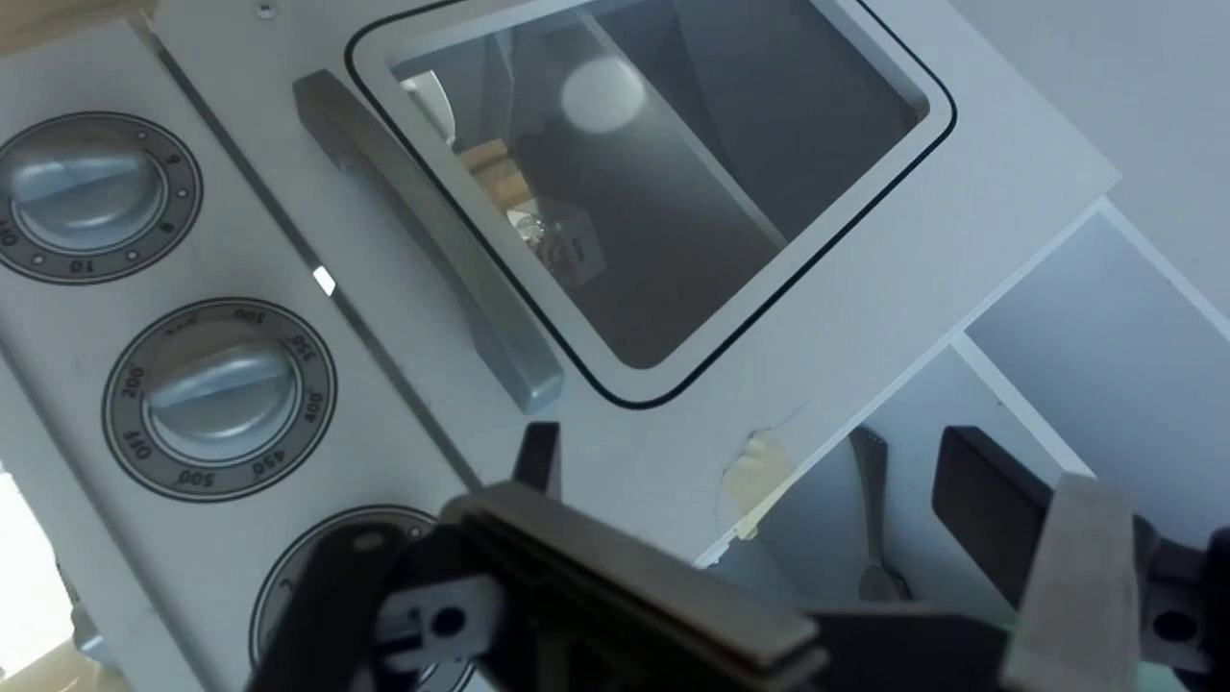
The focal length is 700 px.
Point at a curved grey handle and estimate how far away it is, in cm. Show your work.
Position in the image: (365, 152)
Edges: (308, 75), (555, 398)
Apparent span = √((555 - 308)² + (398 - 75)²) = 407 px
Real span ≈ 12.5 cm
Depth = focal length × real span / apparent span = 700 × 12.5 / 407 = 21.5 cm
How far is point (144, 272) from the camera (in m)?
0.204
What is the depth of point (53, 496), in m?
0.178
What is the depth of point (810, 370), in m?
0.235
